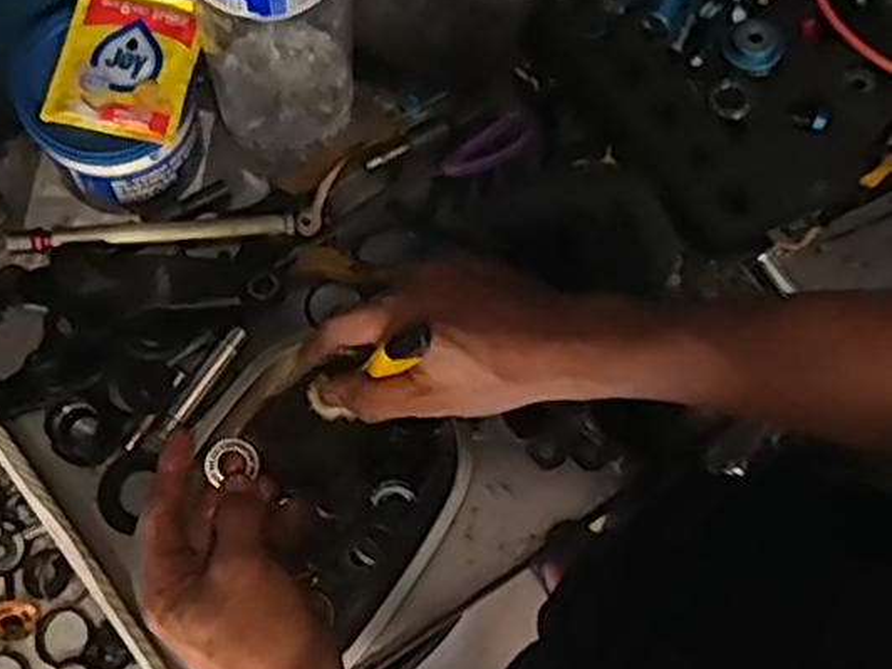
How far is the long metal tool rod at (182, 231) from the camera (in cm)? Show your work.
Opposite edges: (5, 243), (321, 223)
Real size ≈ 20.5 cm
Size in the image = √((321 − 5)² + (243 − 223)²) = 317 px
Focal length ≈ 960 px
Distance from the camera = focal length × real size ÷ size in the image = 960 × 20.5 ÷ 317 = 62.1 cm
